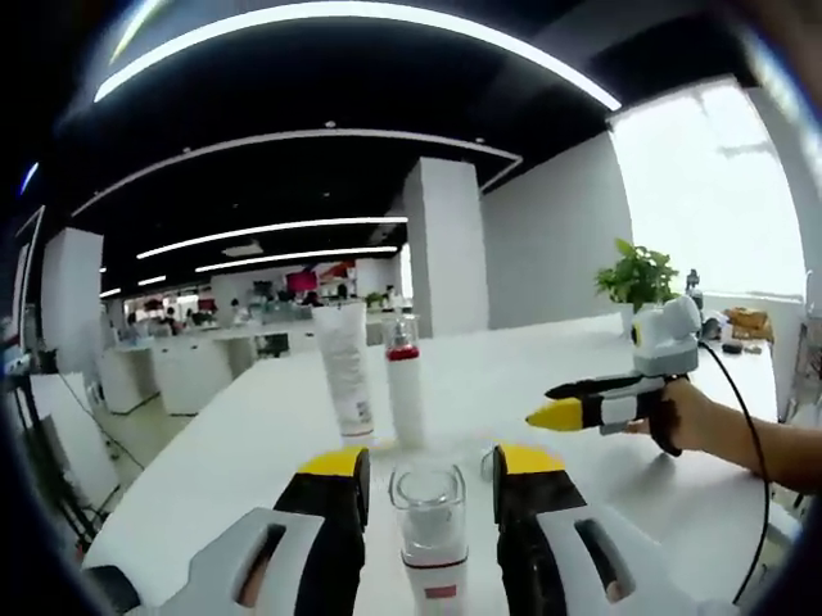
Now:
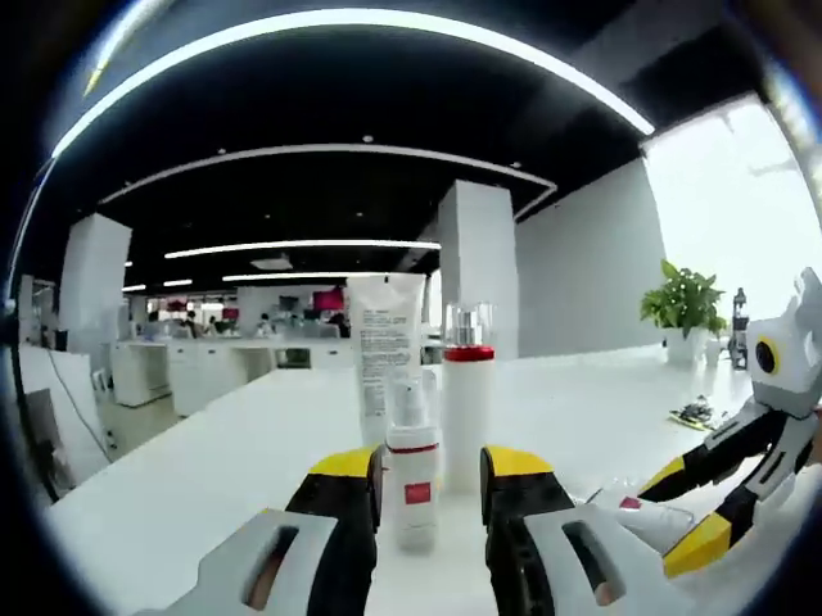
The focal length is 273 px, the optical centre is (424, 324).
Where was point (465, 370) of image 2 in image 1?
[402, 365]
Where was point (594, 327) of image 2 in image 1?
[561, 295]
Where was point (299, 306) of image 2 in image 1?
[274, 288]
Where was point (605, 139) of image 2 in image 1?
[571, 113]
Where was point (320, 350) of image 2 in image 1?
[297, 334]
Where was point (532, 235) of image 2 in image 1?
[498, 208]
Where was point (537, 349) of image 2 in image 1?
[505, 317]
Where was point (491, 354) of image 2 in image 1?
[419, 354]
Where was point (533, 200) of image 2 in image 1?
[499, 173]
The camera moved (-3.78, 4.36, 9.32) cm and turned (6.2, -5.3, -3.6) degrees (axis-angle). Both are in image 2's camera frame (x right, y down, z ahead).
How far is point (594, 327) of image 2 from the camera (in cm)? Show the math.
In image 1: (561, 295)
Lens distortion: too large to triangulate
Estimated depth ~ 257.2 cm
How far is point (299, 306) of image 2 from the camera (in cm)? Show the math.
In image 1: (274, 288)
Lens distortion: too large to triangulate
Estimated depth ~ 446.2 cm
